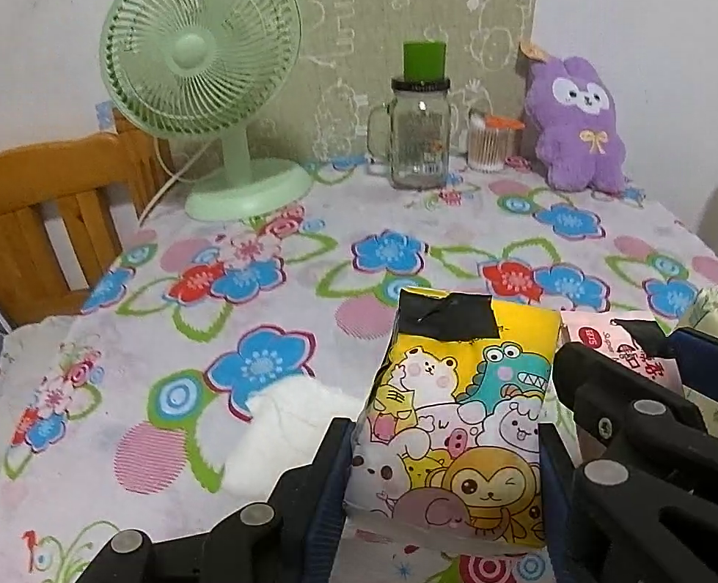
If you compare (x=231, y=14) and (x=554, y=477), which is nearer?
(x=554, y=477)

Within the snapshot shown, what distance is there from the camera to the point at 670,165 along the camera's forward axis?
0.68 m

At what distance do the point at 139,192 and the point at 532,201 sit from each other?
58.7 centimetres

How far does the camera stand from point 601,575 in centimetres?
5.3

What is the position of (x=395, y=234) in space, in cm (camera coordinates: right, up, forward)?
(3.8, 6.1, 47.6)

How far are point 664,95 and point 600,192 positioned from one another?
0.29m

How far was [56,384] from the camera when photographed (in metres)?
0.32

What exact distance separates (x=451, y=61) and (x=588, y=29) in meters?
0.23

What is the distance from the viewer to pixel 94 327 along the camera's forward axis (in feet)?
1.25

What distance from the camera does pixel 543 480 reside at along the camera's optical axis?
0.308ft

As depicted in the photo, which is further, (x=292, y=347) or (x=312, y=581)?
(x=292, y=347)

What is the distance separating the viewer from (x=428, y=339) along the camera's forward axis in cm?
12.7

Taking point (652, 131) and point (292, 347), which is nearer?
point (292, 347)

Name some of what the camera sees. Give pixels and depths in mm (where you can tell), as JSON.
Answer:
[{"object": "white cloth", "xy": [289, 432], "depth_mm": 232}, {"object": "yellow tissue pack", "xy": [465, 425], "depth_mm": 108}, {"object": "glass jar", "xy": [421, 132]}, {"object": "green fan", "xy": [201, 44], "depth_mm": 373}, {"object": "flowered tablecloth", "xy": [259, 315], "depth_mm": 379}]

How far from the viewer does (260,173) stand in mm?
593

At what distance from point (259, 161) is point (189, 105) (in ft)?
0.72

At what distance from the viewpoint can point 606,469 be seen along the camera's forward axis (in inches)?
2.41

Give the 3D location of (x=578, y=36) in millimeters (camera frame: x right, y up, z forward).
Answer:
(323, 410, 566)
